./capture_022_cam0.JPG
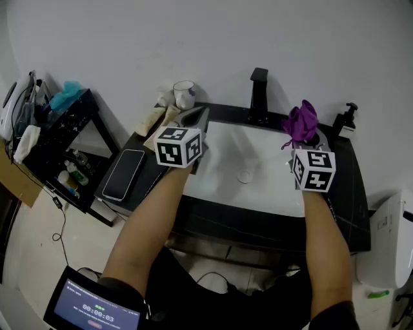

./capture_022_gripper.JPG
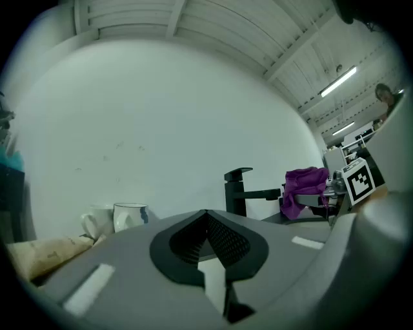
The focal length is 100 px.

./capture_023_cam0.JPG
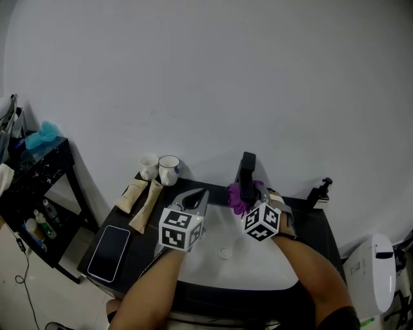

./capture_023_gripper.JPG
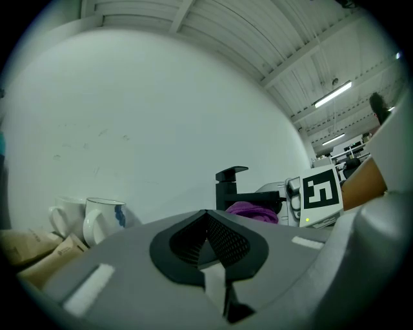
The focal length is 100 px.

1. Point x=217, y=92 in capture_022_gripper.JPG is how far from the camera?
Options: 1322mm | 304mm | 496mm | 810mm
496mm
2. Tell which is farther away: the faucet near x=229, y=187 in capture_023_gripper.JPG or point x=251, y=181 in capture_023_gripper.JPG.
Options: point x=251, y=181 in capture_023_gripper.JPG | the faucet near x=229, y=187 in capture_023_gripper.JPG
point x=251, y=181 in capture_023_gripper.JPG
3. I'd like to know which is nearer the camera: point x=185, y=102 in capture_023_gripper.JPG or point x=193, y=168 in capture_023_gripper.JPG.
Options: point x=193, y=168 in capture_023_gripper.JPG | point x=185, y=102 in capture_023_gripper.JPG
point x=193, y=168 in capture_023_gripper.JPG
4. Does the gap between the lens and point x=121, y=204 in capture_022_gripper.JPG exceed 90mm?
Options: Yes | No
Yes
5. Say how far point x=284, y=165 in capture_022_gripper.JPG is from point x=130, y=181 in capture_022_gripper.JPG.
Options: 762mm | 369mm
762mm
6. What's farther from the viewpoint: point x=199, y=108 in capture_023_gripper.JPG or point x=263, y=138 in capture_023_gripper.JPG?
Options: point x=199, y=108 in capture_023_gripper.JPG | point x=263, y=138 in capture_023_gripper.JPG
point x=263, y=138 in capture_023_gripper.JPG
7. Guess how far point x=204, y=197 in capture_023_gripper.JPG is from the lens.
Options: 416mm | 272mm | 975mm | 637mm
272mm
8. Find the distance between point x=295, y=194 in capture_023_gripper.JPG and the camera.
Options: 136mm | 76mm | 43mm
136mm
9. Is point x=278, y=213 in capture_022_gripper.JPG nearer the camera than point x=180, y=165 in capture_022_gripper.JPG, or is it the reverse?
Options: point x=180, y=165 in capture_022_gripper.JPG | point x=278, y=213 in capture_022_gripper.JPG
point x=180, y=165 in capture_022_gripper.JPG
